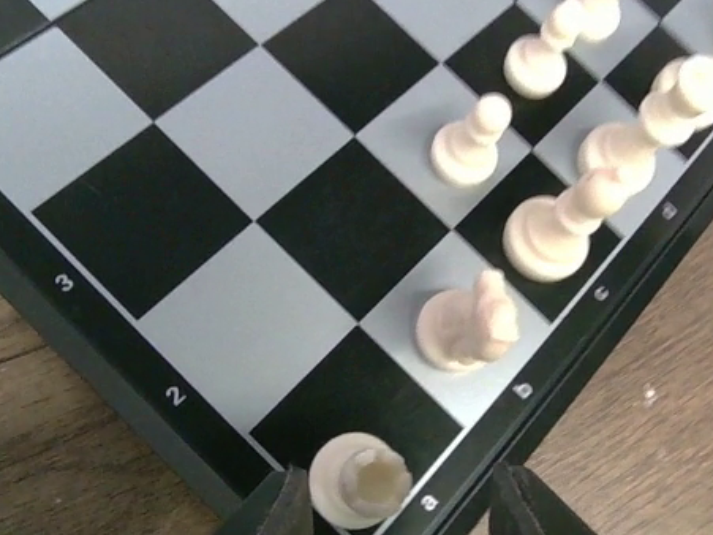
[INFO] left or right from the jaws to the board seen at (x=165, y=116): Left
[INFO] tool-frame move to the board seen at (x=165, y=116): Left: 2.1 inches, up: 1.9 inches, forward: 2.6 inches
